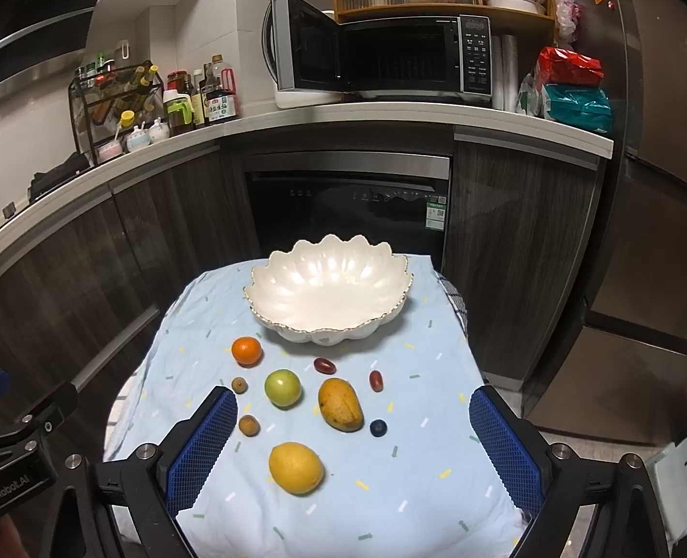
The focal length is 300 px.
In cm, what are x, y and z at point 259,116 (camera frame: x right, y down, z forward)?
(-21.7, -42.2, 66.6)

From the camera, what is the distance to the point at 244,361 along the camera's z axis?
0.417 metres

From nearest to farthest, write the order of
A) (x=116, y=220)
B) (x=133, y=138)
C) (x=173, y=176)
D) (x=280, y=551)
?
(x=280, y=551), (x=116, y=220), (x=173, y=176), (x=133, y=138)

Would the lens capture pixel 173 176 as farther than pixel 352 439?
Yes

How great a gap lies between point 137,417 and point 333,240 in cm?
49.5

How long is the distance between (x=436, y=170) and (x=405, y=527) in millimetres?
624

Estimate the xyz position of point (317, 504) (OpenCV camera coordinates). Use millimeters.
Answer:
(-30, 236, 248)

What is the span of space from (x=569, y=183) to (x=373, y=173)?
0.438m

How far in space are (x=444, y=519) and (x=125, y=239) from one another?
793 mm

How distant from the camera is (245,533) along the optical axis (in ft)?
0.706

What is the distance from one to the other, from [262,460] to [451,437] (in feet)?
0.749

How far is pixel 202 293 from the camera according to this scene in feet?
1.955

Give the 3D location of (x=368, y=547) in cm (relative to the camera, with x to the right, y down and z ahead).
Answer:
(2.3, 26.1, 20.2)

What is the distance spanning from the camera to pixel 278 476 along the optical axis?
9.78 inches

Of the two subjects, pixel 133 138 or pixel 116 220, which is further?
pixel 133 138

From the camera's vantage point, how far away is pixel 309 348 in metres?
0.452

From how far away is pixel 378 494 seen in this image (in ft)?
0.833

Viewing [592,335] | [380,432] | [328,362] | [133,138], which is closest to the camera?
[380,432]

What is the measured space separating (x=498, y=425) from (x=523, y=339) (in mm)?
768

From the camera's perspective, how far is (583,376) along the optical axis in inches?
20.48

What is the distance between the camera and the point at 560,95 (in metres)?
0.377

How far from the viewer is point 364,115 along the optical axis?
56.2 cm

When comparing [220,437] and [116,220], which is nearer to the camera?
[220,437]
